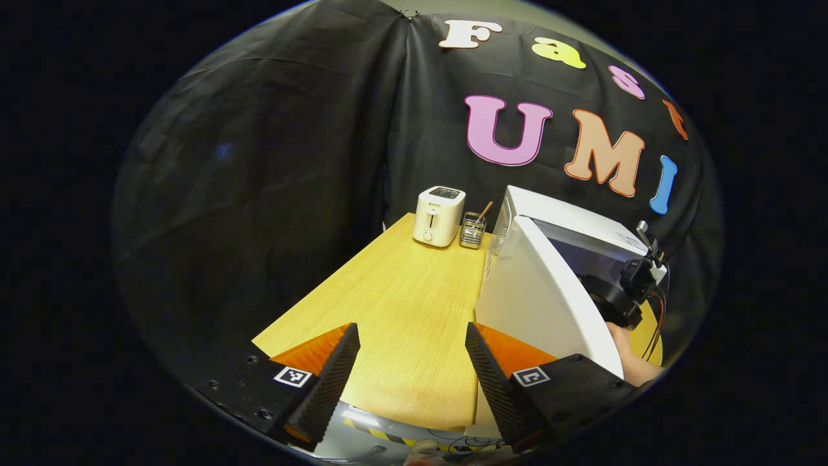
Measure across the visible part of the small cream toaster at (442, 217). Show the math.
Real size ≈ 13.6 cm
Opposite edges: (415, 212), (459, 220)
Size in pixels = sqrt((459 - 415)^2 + (220 - 212)^2) = 45 px
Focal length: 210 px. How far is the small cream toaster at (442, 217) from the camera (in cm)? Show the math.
Depth = focal length * real size / size in pixels = 210 * 13.6 / 45 = 63.5 cm
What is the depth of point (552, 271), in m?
0.172
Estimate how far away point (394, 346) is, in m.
0.313
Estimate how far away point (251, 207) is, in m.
0.355
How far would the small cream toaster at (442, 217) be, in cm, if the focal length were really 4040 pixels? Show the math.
Depth = focal length * real size / size in pixels = 4040 * 13.6 / 45 = 1221.0 cm
